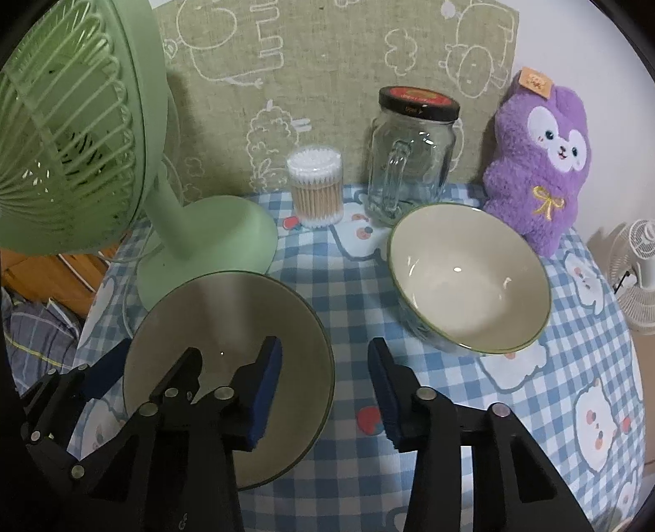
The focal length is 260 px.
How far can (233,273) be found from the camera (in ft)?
0.488

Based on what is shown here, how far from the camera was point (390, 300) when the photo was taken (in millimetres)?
212

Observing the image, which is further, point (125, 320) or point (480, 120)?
point (480, 120)

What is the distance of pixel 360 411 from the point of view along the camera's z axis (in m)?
0.157

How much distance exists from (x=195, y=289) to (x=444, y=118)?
0.218 m

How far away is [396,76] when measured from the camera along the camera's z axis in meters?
0.208

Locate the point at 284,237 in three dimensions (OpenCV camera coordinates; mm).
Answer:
(-44, -29, 262)

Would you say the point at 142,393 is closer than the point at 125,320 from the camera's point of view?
Yes

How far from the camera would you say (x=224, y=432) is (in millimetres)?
58

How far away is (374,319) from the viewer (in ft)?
0.661

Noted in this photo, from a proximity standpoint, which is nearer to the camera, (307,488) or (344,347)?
(307,488)

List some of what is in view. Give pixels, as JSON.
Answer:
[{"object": "small white fan", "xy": [643, 268]}]

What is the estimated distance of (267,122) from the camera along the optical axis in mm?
247

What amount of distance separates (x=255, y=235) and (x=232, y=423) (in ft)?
0.661

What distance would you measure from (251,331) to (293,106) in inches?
8.94

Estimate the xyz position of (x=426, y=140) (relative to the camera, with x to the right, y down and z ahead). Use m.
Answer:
(0.079, -0.102, 0.179)

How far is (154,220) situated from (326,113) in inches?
8.04

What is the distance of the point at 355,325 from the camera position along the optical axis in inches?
7.85
